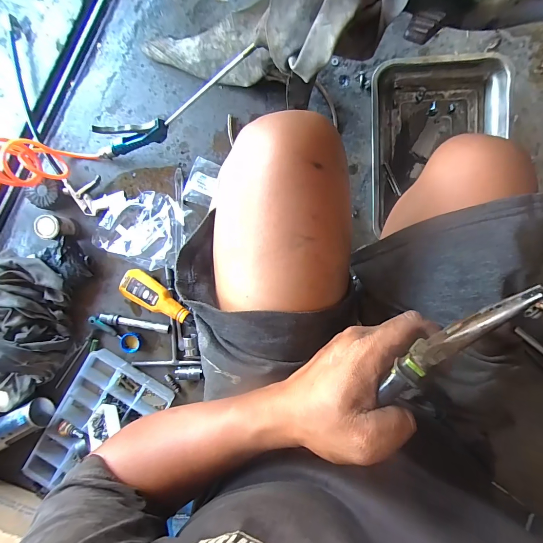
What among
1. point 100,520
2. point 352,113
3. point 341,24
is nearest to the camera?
point 100,520

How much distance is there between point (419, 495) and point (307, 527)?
88mm

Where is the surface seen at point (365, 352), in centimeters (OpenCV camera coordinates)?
(6.2, 5.3, 19.8)

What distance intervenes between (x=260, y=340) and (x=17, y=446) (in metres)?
0.691

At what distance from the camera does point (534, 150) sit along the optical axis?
595 millimetres

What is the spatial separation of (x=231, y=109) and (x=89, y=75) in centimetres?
31.9

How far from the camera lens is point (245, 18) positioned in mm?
489

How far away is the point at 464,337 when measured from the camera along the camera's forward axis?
0.154 meters

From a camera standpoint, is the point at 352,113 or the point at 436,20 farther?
the point at 352,113

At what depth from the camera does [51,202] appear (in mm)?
645

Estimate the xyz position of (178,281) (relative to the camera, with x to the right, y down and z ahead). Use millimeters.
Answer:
(-96, 11, 312)

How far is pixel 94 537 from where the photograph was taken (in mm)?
198

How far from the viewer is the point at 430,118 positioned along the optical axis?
1.989 ft

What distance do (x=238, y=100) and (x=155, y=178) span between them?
0.238 m

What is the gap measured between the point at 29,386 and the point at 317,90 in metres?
0.868

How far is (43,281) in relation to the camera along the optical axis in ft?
2.073

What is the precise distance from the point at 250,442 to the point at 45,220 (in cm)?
60.9

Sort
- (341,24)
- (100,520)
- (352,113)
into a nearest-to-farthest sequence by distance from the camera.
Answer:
1. (100,520)
2. (341,24)
3. (352,113)

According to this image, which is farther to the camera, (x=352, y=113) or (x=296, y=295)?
(x=352, y=113)

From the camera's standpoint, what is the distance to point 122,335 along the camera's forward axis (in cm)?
64.9

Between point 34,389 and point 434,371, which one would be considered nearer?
point 434,371

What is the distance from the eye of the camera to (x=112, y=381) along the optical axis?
0.638m

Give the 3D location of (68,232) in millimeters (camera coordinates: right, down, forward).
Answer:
(-419, -81, 622)
